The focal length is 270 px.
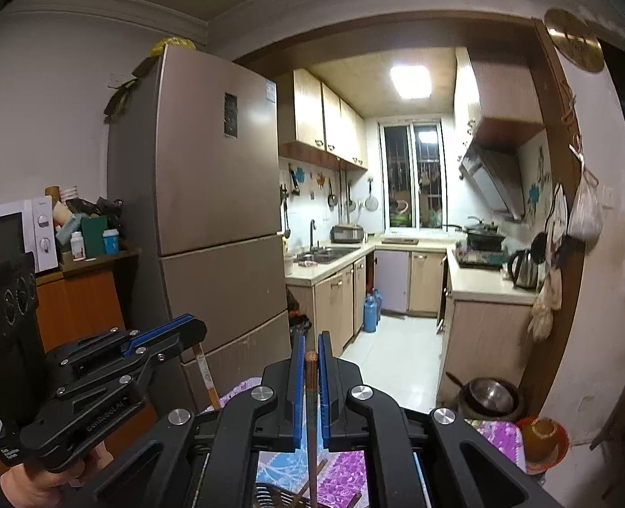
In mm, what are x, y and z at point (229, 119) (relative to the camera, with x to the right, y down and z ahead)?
(-287, -478, 839)

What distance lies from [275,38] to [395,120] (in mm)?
2249

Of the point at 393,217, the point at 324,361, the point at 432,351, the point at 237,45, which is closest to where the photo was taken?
the point at 324,361

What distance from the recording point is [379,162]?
309.8 cm

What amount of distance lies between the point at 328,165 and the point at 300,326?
1.85 metres

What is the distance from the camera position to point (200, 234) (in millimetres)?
788

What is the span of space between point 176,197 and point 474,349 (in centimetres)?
150.7

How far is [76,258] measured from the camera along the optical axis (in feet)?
1.96

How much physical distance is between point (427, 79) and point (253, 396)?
2.56 m

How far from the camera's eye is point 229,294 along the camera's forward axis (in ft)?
2.95

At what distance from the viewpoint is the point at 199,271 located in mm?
792

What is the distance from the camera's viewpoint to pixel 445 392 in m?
1.31

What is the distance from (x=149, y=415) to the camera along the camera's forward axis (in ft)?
2.71

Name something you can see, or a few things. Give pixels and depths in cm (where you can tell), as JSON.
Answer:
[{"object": "patterned chopstick", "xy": [311, 427]}, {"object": "metal basket", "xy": [275, 501]}, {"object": "fridge", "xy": [205, 216], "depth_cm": 80.1}]

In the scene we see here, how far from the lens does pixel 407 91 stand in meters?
2.15

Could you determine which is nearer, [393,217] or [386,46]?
[386,46]

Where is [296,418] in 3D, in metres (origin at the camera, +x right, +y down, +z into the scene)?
(-0.005, 0.049, 0.070)
